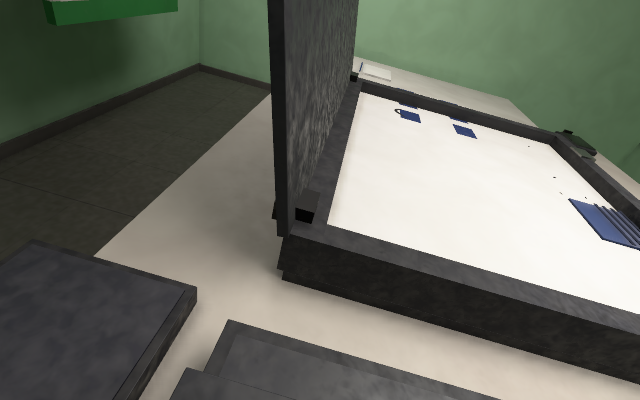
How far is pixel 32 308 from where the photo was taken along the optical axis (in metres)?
0.644

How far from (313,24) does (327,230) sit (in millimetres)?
511

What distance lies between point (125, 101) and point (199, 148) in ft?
3.497

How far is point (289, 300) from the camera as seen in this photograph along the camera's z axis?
0.872 meters

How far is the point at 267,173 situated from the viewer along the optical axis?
1351 mm

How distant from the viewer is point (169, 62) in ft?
12.361

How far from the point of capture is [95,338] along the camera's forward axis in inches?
24.62

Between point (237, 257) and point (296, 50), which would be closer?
point (296, 50)

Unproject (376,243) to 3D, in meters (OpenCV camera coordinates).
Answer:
(0.152, 0.117, 0.863)

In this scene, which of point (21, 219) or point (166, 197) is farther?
point (21, 219)

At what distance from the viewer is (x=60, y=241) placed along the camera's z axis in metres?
1.755

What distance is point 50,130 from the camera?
8.079 feet

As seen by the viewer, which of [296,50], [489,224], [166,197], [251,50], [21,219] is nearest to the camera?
[296,50]

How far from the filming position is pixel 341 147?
50.86 inches

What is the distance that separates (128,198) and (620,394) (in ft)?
8.195

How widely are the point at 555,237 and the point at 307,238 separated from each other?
3.371ft

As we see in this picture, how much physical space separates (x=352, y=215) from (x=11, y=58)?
2523 millimetres

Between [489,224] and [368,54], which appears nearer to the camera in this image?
[489,224]

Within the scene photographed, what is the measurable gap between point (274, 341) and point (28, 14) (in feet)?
9.086

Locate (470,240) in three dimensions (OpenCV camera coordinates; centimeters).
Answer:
(51.2, 13.8, 109.5)

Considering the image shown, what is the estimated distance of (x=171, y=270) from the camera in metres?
0.866

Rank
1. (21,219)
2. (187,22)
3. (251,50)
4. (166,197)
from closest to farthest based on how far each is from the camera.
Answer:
(166,197) → (21,219) → (187,22) → (251,50)

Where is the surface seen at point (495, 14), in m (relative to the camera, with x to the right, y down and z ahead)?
(1.954, -2.065, 3.580)
